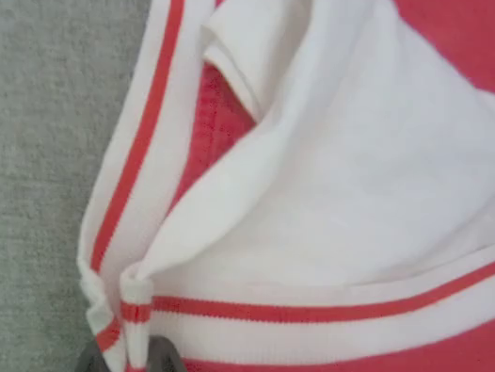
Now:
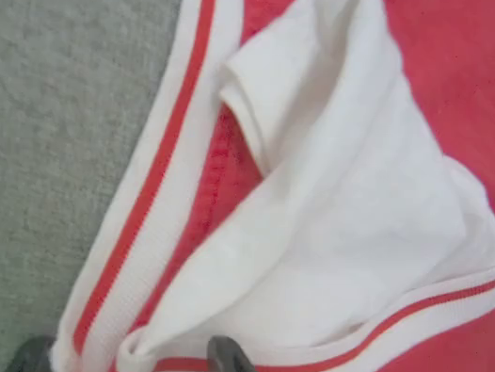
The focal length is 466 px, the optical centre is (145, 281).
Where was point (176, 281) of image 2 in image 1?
moved
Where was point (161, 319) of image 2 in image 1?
moved
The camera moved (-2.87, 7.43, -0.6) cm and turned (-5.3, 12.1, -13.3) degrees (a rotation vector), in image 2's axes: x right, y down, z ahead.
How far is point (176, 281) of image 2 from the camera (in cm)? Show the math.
Match in image 1: it moved, so can't triangulate
Estimated depth ≈ 9.9 cm
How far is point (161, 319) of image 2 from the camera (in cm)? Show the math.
Match in image 1: it moved, so can't triangulate
Estimated depth ≈ 9.8 cm
